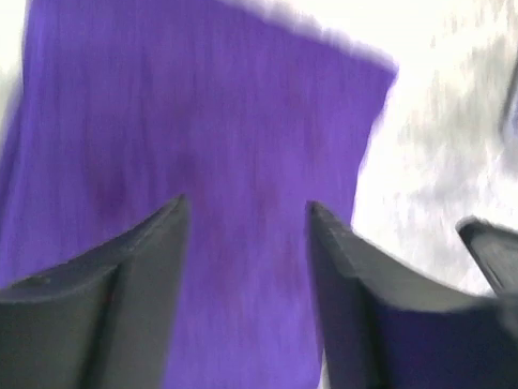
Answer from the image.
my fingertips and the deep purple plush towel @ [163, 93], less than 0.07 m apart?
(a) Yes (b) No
b
